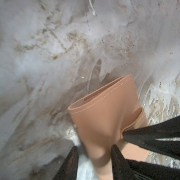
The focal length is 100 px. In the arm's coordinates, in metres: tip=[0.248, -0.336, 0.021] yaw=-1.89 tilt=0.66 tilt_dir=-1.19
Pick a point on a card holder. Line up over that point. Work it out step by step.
Card holder: at (102, 112)
Going straight down, the gripper lands at: (93, 153)
Gap right in the picture ~ 0.005 m
Gap up in the picture ~ 0.036 m
Picture right, in the arm's axes = (cos(yaw), sin(yaw)) = (cos(-1.89), sin(-1.89)) = (-0.314, -0.949)
Picture up, in the arm's axes = (-sin(yaw), cos(yaw)) = (0.949, -0.314)
Move = gap right * picture right + gap up * picture up = 0.005 * (-0.314, -0.949) + 0.036 * (0.949, -0.314) = (0.033, -0.016) m
Goal = tip + move = (0.248, -0.336) + (0.033, -0.016) = (0.281, -0.352) m
Length of the move = sqrt(0.033**2 + (-0.016)**2) = 0.037 m
Already lined up (within 0.02 m)? 0.037 >= 0.02, so no
